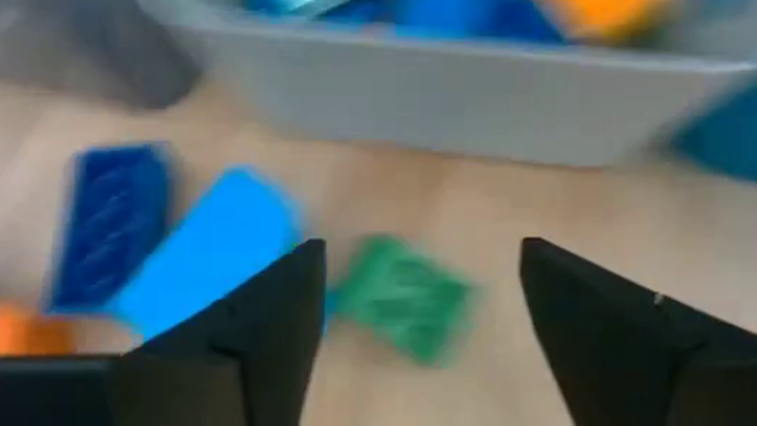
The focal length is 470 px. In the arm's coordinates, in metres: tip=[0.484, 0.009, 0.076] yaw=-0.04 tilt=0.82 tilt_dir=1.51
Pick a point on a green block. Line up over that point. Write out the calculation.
Green block: at (406, 297)
Where the gripper would land: (403, 304)
Gap right in the image ≈ 0.002 m
Gap up in the image ≈ 0.002 m
Image right, in the arm's axes = (cos(yaw), sin(yaw)) = (cos(-0.04), sin(-0.04)) = (0.999, -0.040)
Image up, in the arm's axes = (-sin(yaw), cos(yaw)) = (0.040, 0.999)
Move = gap right × image right + gap up × image up = 0.002 × (0.999, -0.040) + 0.002 × (0.040, 0.999) = (0.002, 0.002) m
Goal = tip + move = (0.484, 0.009) + (0.002, 0.002) = (0.486, 0.011) m
Distance to move = √(0.002² + 0.002²) = 0.003 m
Already lined up (within 0.02 m)? 0.003 < 0.02, so yes
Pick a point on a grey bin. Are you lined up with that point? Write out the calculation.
Grey bin: at (521, 102)
Where the gripper would land: (403, 304)
Gap right in the image ≈ 0.038 m
Gap up in the image ≈ 0.057 m
Image right, in the arm's axes = (cos(yaw), sin(yaw)) = (cos(-0.04), sin(-0.04)) = (0.999, -0.040)
Image up, in the arm's axes = (-sin(yaw), cos(yaw)) = (0.040, 0.999)
Move = gap right × image right + gap up × image up = 0.038 × (0.999, -0.040) + 0.057 × (0.040, 0.999) = (0.040, 0.055) m
Goal = tip + move = (0.484, 0.009) + (0.040, 0.055) = (0.524, 0.064) m
Distance to move = √(0.040² + 0.055²) = 0.068 m
Lined up (within 0.02 m)? 0.068 ≥ 0.02, so no
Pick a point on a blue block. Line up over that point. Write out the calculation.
Blue block: at (119, 208)
Where the gripper would land: (403, 304)
Gap right in the image ≈ -0.109 m
Gap up in the image ≈ 0.037 m
Image right, in the arm's axes = (cos(yaw), sin(yaw)) = (cos(-0.04), sin(-0.04)) = (0.999, -0.040)
Image up, in the arm's axes = (-sin(yaw), cos(yaw)) = (0.040, 0.999)
Move = gap right × image right + gap up × image up = -0.109 × (0.999, -0.040) + 0.037 × (0.040, 0.999) = (-0.107, 0.041) m
Goal = tip + move = (0.484, 0.009) + (-0.107, 0.041) = (0.377, 0.050) m
Distance to move = √((-0.107)² + 0.041²) = 0.115 m
Already lined up (within 0.02 m)? 0.115 ≥ 0.02, so no
